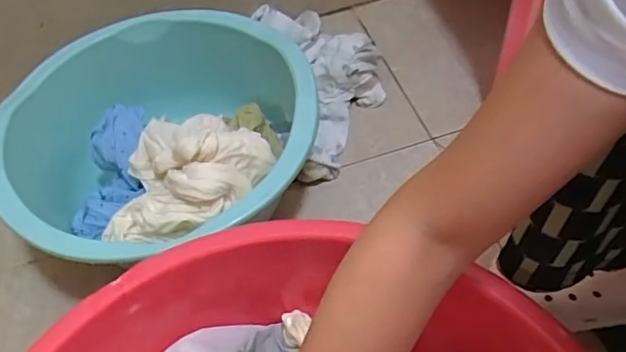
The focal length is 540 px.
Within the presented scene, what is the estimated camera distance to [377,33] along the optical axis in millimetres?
913

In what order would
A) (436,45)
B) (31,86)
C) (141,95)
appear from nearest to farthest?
(31,86) < (141,95) < (436,45)

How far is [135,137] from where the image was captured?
0.64 meters

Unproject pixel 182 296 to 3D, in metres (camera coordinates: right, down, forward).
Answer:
(-0.131, 0.120, 0.537)

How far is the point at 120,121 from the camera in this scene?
649 millimetres

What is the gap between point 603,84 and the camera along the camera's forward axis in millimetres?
253

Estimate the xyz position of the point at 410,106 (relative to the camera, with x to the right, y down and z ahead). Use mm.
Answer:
(144, -104, 804)

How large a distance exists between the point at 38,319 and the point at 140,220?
0.21 m

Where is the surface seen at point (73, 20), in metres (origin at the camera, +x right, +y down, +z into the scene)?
(-0.363, -0.236, 0.800)

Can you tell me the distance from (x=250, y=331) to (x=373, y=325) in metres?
0.24

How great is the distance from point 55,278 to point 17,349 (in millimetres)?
89

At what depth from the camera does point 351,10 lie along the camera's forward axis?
0.94 m

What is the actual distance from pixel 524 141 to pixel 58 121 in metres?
0.60

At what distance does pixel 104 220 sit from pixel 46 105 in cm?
17.6

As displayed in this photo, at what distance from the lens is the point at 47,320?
64.1 cm

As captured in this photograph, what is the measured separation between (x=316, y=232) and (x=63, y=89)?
41.2 centimetres

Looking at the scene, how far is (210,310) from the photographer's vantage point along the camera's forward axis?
556 millimetres

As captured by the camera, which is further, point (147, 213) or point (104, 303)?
point (147, 213)

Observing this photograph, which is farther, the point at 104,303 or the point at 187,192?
the point at 187,192

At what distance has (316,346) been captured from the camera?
0.34m

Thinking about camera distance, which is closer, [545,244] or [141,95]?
[545,244]

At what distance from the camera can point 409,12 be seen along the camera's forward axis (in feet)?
3.07

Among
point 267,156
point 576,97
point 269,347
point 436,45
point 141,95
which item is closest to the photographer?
point 576,97
